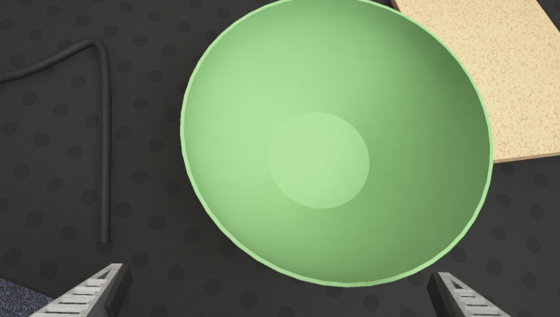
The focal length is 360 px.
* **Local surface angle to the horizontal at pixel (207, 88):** 67 deg
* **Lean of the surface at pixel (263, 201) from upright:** 46 deg
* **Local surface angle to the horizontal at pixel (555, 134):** 10 deg
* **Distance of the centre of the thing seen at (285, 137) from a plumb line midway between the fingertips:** 7.6 centimeters
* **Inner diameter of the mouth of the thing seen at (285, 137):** 14.6 centimeters
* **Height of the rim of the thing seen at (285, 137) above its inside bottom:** 5.6 centimeters
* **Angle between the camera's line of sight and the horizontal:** 71 deg
